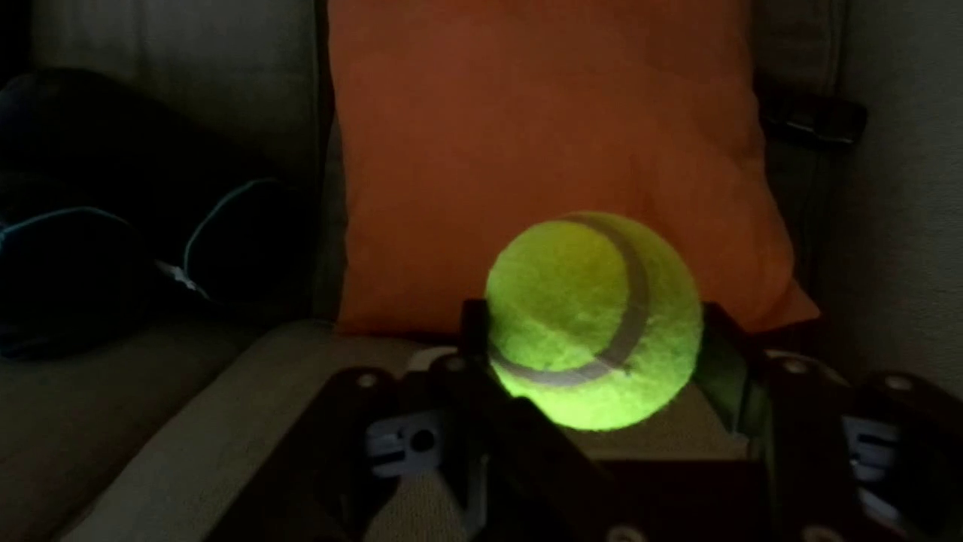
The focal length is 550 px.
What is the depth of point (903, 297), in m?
0.433
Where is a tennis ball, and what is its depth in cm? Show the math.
Pixel: (587, 301)
Edge pixels: (588, 212), (602, 431)
Span in pixels = √((602 − 588)² + (431 − 212)²) = 219 px
Real span ≈ 6.1 cm
Depth = focal length × real span / span in pixels = 550 × 6.1 / 219 = 15.3 cm
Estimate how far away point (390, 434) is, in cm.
11.2
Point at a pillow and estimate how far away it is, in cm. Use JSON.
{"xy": [542, 151], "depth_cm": 42.1}
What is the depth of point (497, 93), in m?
0.433
